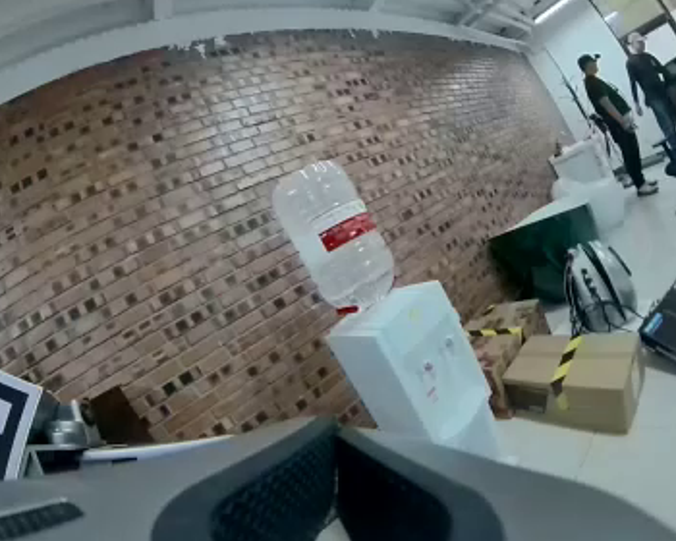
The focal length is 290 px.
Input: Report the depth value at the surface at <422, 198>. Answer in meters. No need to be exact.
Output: Close to 1.68 m.
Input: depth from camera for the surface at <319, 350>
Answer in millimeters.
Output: Approximately 1228 mm.
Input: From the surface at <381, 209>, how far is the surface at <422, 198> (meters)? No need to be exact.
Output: Best guess: 0.33 m.
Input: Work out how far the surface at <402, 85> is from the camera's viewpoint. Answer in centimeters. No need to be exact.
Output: Maybe 185 cm.
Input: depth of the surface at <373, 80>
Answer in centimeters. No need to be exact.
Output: I'd say 173 cm.
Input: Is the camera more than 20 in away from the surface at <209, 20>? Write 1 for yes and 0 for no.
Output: 1
